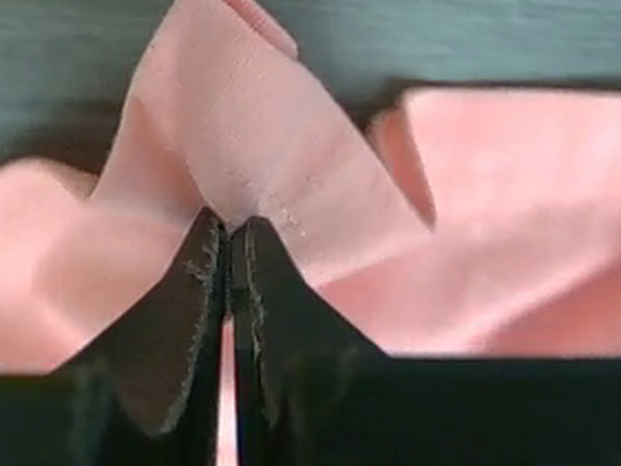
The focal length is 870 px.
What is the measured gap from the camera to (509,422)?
3.4 cm

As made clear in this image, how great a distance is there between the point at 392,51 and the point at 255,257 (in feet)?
0.232

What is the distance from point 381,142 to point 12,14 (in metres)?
0.077

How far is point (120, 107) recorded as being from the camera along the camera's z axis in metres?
0.169

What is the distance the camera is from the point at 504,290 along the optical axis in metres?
0.195

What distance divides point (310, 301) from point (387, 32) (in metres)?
0.084

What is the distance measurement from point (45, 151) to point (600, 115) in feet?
0.376

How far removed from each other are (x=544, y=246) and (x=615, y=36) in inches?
1.86

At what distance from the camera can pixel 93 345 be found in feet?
0.289

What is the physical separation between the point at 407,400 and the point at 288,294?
7.0 cm

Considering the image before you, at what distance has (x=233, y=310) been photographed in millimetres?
105

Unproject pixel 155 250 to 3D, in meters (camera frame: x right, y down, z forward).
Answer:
(-0.030, 0.003, 0.170)

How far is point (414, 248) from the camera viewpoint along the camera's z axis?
18.9cm

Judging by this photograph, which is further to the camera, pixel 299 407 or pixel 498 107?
pixel 498 107

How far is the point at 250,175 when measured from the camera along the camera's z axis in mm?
158

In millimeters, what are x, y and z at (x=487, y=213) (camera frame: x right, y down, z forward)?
(38, -5, 190)

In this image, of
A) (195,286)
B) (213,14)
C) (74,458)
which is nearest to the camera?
(74,458)

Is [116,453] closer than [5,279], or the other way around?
[116,453]

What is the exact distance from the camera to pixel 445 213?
0.188m

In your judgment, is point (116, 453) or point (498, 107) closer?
point (116, 453)

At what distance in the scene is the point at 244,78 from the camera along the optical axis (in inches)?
6.19

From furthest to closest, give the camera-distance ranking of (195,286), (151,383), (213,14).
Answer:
(213,14) > (195,286) > (151,383)

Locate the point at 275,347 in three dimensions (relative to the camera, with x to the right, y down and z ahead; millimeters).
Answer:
(-4, 11, 88)
